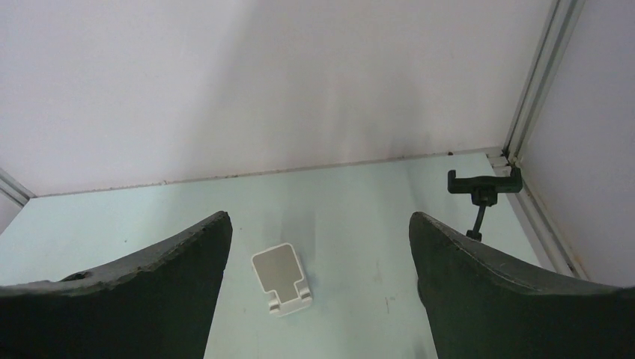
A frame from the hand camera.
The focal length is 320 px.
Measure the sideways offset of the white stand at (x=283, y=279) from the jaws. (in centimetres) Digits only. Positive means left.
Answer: +5.5
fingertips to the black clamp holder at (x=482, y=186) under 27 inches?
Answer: Yes.
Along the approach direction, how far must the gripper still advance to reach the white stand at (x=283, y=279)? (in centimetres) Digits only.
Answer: 11.1
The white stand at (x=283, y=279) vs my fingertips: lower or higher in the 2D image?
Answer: Lower.
